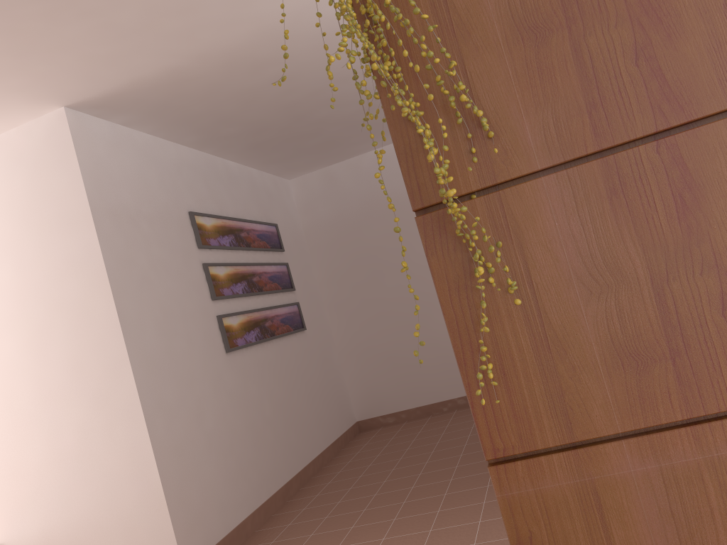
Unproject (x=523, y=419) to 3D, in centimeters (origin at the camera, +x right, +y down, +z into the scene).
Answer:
(24, 22, 94)

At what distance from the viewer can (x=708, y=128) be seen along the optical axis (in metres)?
0.87

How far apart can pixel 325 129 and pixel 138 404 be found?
2578 mm

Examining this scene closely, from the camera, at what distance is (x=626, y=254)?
902mm

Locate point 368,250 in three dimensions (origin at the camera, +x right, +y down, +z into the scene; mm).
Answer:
(50, -209, 5891)

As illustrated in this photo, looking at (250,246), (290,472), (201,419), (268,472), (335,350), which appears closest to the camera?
(201,419)

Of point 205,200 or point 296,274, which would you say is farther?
point 296,274

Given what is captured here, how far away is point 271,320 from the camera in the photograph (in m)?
4.79

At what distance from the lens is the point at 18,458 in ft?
10.9

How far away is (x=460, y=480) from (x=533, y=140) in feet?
9.91

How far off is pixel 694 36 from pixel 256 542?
134 inches

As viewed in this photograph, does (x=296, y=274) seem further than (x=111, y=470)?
Yes

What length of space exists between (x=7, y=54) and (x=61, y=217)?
882 mm

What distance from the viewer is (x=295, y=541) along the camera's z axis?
11.0 feet

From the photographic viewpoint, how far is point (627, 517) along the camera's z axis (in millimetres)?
907

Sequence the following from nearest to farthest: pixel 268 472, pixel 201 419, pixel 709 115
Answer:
pixel 709 115
pixel 201 419
pixel 268 472

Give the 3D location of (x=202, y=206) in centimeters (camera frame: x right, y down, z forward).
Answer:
(-110, -45, 429)

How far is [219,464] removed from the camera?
3606 mm

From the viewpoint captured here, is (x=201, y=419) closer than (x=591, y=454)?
No

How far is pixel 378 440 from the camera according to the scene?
5.32m

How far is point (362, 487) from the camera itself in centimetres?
401

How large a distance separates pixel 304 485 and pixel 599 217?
399cm

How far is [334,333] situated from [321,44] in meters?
3.20
